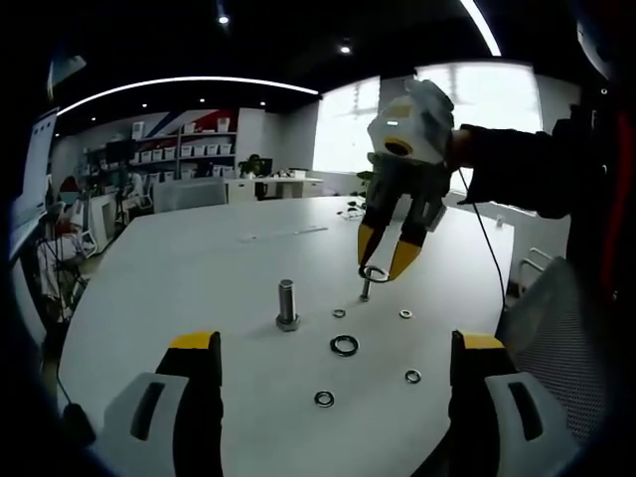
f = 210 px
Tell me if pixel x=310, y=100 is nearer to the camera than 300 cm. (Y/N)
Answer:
N
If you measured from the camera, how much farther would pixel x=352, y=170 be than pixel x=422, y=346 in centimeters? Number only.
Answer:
328.3
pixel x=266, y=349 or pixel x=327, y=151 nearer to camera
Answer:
pixel x=266, y=349
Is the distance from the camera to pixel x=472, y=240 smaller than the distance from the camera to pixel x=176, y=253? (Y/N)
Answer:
N
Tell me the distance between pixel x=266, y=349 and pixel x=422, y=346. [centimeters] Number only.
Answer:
19.4
